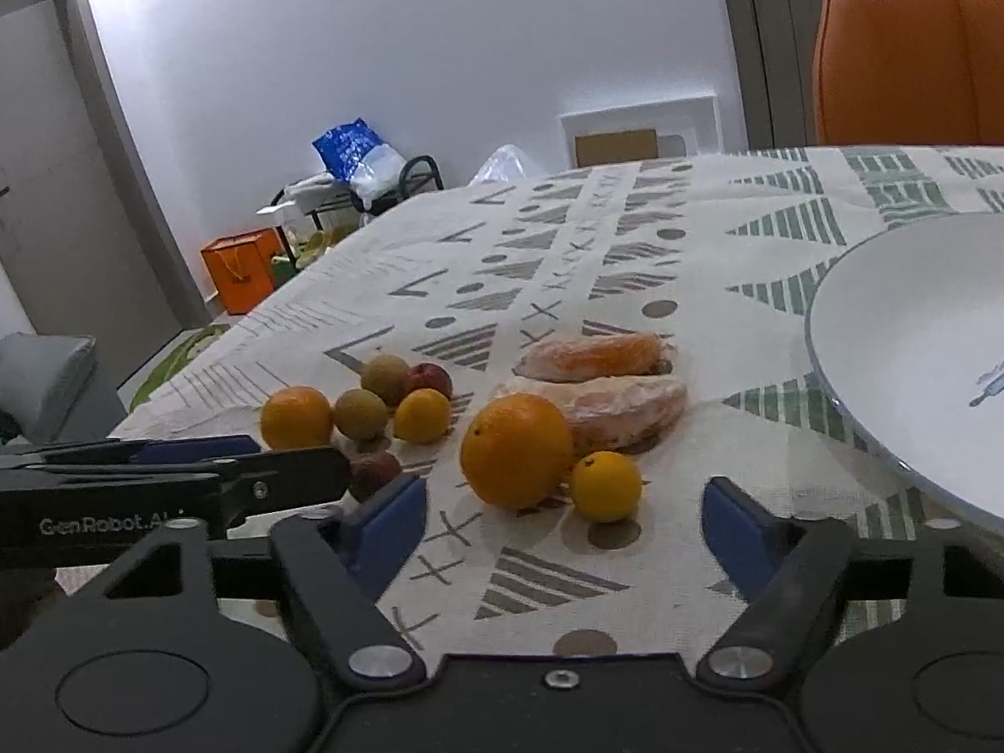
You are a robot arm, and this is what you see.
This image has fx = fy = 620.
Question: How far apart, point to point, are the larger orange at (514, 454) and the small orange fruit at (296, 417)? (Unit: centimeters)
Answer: 12.4 centimeters

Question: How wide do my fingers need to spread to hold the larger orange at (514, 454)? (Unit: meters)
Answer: 0.042 meters

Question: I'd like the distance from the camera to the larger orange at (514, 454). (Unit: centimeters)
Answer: 20.8 centimeters

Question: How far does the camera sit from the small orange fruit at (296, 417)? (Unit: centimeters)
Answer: 26.8 centimeters

